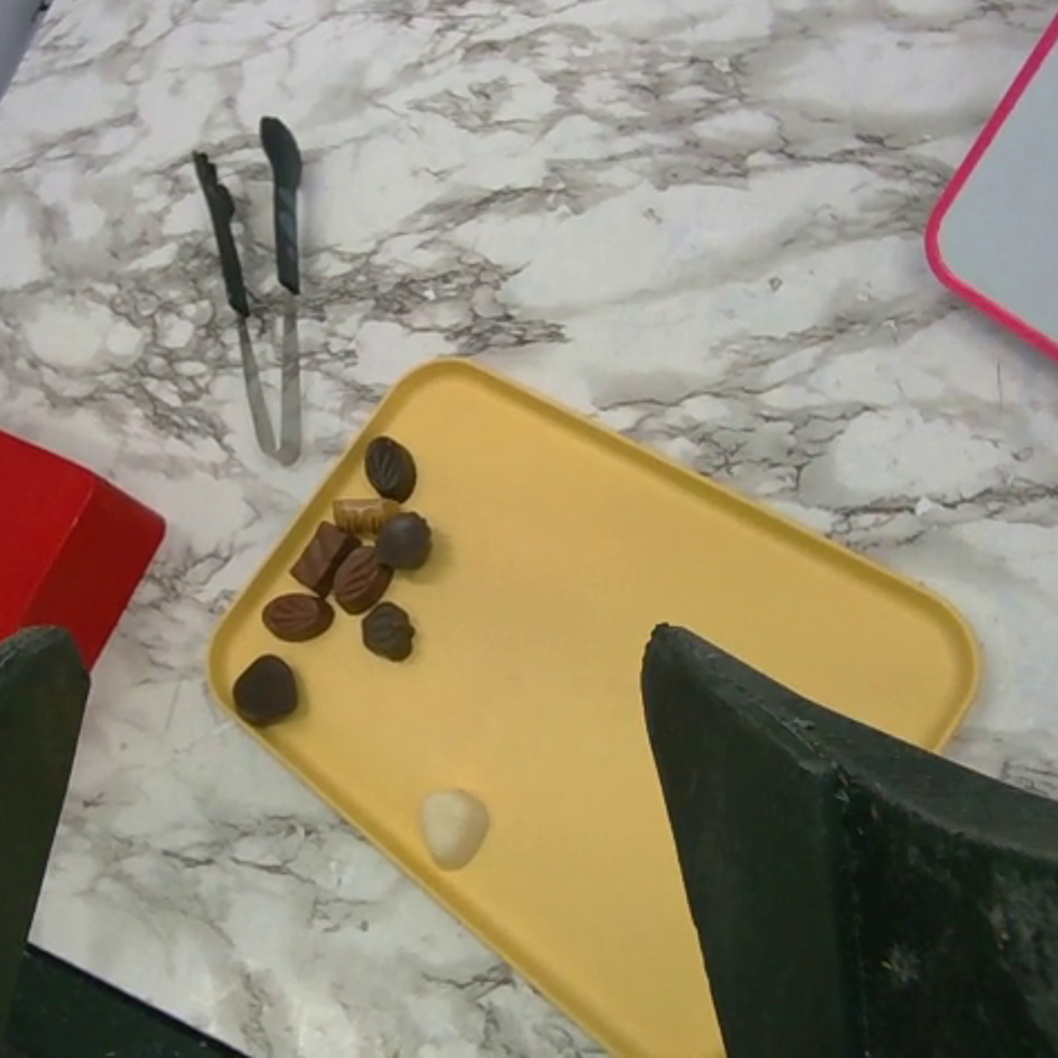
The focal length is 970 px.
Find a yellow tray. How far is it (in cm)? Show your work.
Pixel: (593, 544)
Opposite edges: (432, 890), (722, 487)
Apparent size = sqrt((722 - 432)**2 + (890 - 487)**2) = 496 px
True size ~ 22.2 cm
Depth = focal length * true size / apparent size = 970 * 22.2 / 496 = 43.4 cm
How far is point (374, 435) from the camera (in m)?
0.526
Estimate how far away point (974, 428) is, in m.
0.413
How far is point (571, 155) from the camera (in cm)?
55.3
